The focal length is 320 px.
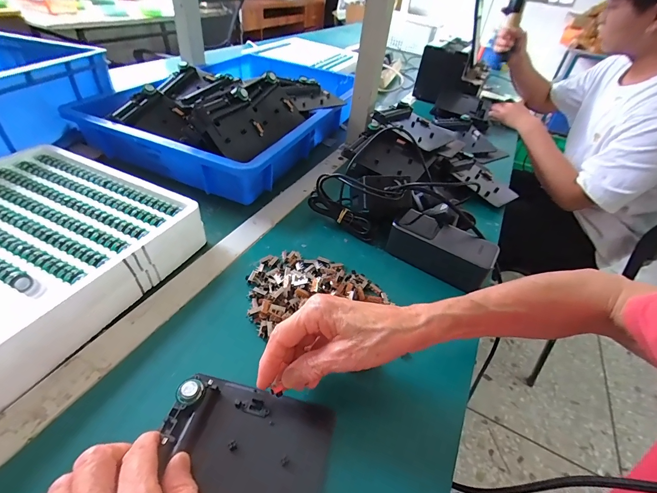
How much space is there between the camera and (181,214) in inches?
15.27

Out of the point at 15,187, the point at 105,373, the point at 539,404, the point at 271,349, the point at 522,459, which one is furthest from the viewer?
the point at 539,404

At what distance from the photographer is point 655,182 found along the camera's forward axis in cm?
72.1

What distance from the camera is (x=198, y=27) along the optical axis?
29.24 inches

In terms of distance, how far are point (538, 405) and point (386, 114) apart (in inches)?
44.57

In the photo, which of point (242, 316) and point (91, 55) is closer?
point (242, 316)

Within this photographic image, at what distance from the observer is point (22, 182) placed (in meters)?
0.409

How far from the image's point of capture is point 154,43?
2.228 m

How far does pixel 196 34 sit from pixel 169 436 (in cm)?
82.9

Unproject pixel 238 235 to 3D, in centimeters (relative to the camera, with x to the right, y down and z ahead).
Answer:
(-12.4, -1.5, 44.3)

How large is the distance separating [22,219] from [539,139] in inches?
42.29

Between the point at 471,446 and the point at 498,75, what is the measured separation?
1.236 m

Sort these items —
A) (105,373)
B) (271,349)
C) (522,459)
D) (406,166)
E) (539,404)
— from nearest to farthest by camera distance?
(271,349), (105,373), (406,166), (522,459), (539,404)

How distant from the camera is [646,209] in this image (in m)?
0.807

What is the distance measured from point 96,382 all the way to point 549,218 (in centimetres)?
103.1

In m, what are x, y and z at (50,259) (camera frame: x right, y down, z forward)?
(-0.275, 0.013, 0.319)

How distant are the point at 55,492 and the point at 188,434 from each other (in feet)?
0.256

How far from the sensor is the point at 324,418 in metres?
0.289

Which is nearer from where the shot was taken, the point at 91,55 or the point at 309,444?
the point at 309,444

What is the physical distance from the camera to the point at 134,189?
0.420 meters

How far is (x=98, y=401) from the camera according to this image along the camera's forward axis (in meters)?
0.278

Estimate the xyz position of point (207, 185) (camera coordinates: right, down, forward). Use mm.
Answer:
(-187, -94, 500)

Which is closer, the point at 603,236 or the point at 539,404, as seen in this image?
the point at 603,236
